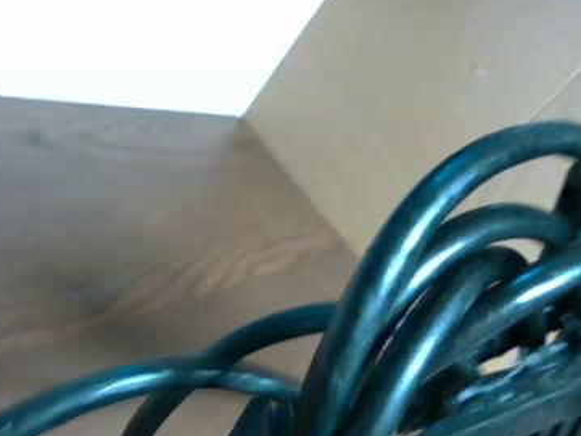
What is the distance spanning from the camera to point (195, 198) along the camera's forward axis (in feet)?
2.52

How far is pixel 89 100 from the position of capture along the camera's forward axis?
0.78m

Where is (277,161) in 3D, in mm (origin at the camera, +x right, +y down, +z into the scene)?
(-24, -108, 1021)

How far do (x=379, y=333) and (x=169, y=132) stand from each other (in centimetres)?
82.4

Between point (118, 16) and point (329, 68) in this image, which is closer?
point (118, 16)

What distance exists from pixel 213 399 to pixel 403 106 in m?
0.57

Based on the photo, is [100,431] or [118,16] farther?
[118,16]

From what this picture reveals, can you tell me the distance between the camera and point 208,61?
34.50 inches

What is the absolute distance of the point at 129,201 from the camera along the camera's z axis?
2.233 ft

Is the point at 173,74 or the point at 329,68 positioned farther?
the point at 329,68

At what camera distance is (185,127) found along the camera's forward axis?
2.946 ft

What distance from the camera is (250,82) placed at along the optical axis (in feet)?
3.25

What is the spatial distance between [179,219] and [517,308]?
655 mm

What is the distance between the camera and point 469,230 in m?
0.08

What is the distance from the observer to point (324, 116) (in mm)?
957

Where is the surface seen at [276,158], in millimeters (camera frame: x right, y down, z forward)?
(-27, -114, 1023)

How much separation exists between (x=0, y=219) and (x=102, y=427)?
0.24m

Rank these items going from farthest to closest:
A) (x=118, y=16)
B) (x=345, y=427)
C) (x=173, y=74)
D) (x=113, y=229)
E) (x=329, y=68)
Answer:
(x=329, y=68) → (x=173, y=74) → (x=118, y=16) → (x=113, y=229) → (x=345, y=427)

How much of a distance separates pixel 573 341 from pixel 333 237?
0.85 meters

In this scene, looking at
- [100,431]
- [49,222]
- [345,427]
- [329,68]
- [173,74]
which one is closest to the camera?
[345,427]

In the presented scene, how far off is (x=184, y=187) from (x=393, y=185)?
13.89 inches

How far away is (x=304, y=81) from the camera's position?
38.25 inches

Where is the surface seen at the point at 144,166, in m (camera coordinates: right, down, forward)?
(-0.205, -0.072, 0.751)
